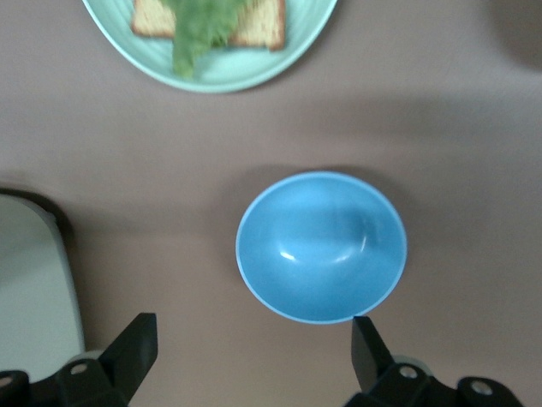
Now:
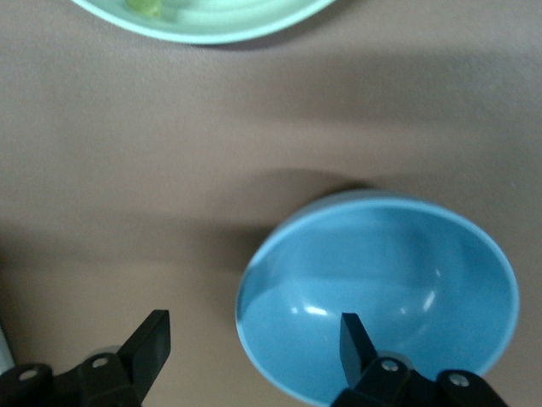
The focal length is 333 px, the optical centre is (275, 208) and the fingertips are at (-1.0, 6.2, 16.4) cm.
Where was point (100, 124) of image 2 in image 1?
[151, 140]
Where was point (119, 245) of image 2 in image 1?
[158, 221]
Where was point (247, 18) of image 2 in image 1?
[243, 74]
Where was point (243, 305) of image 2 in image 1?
[240, 251]
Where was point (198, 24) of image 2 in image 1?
[213, 79]
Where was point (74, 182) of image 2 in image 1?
[131, 178]
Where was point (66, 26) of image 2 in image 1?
[135, 83]
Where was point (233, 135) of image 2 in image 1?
[234, 145]
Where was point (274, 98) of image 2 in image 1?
[260, 121]
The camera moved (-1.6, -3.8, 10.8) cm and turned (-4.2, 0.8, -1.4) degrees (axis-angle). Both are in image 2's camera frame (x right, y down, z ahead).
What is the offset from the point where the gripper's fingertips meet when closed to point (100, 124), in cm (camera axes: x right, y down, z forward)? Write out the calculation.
Same point in image 1: (151, 140)
Lens distortion: small
Without the rotation = (151, 140) rotated by (4.2, -0.8, 1.4) degrees = (145, 111)
Shift in x = 145 − 100 = 45 px
Pixels from centre = 145 − 275 = -130 px
Depth = (focal length × move right − pixels from centre × move ahead) / shift = (333 × (-1.6) − (-130) × 10.8) / 45 = (-532.8 − (-1404)) / 45 = 871.2 / 45 = 19.4 cm
Right of the camera ≈ -10.4 cm
Down from the camera ≈ -4.9 cm
Offset = (right, down, depth) − fingertips = (-10.4, -4.9, 19.4) − (-1.0, 6.2, 16.4) = (-9.4, -11.1, 3.0) cm
Would the fingertips close on that exact spot? no
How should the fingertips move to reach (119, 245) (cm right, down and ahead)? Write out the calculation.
Same point in image 1: (158, 221)
Lens distortion: small
Without the rotation = (158, 221) rotated by (4.2, -0.8, 1.4) degrees = (153, 194)
Shift in y = 194 − 245 = -51 px
Pixels from centre = 194 − 208 = -14 px
Depth = (focal length × move down − pixels from centre × move ahead) / shift = (333 × (-3.8) − (-14) × 10.8) / (-51) = (-1265.4 − (-151.2)) / (-51) = -1114.2 / (-51) = 21.8 cm
Right of the camera = (x − centre x) × depth / focal length = (119 − 275) × 21.8 / 333 = -10.2 cm
Down from the camera = (y − centre y) × depth / focal length = (245 − 208) × 21.8 / 333 = 2.4 cm
Offset = (right, down, depth) − fingertips = (-10.2, 2.4, 21.8) − (-1.0, 6.2, 16.4) = (-9.2, -3.8, 5.4) cm
Would the fingertips close on that exact spot? no
